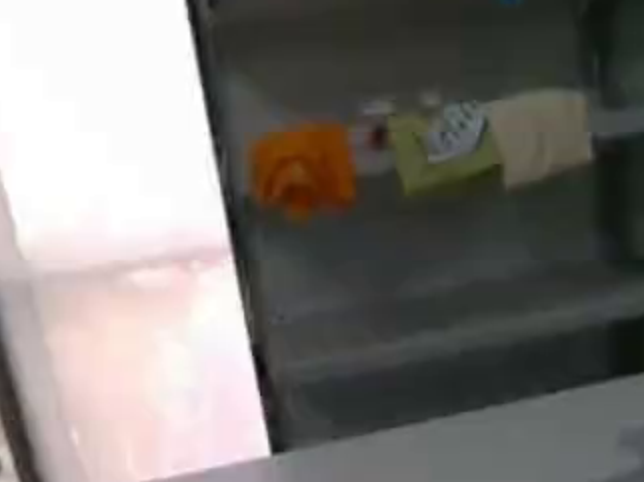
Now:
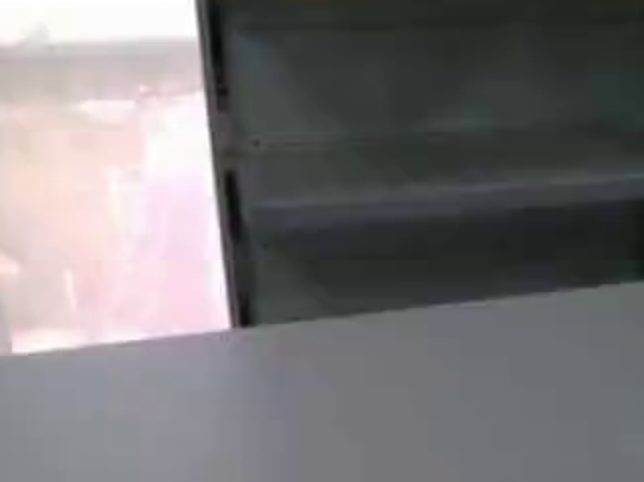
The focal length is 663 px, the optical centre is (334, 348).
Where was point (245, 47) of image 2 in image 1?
[266, 249]
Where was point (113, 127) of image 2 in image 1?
[168, 314]
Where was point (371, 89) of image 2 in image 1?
[366, 265]
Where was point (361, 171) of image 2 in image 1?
[361, 331]
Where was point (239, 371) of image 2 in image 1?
[261, 480]
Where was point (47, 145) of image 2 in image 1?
[118, 334]
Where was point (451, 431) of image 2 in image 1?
out of view
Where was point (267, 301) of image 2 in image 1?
[300, 441]
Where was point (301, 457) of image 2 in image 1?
out of view
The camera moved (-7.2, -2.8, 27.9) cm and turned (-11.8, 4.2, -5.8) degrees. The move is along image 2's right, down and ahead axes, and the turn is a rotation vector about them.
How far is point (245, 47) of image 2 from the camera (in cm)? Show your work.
Same point in image 1: (266, 249)
Lens distortion: small
Without the rotation = (266, 249) rotated by (11.8, -4.2, 5.8) degrees = (229, 92)
Shift in y = 92 - 47 = 45 px
Pixels from centre = 92 - 348 = -256 px
Depth = (focal length × move down - pixels from centre × move ahead) / shift = (663 × (-2.8) - (-256) × 27.9) / 45 = (-1856.4 - (-7142.4)) / 45 = 5286 / 45 = 117.5 cm
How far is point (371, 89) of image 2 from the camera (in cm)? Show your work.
Same point in image 1: (366, 265)
Lens distortion: small
Without the rotation = (366, 265) rotated by (11.8, -4.2, 5.8) degrees = (333, 122)
Shift in x = 333 - 371 = -38 px
Pixels from centre = 333 - 334 = -1 px
Depth = (focal length × move right - pixels from centre × move ahead) / shift = (663 × (-7.2) - (-1) × 27.9) / (-38) = (-4773.6 - (-27.9)) / (-38) = -4745.7 / (-38) = 124.9 cm
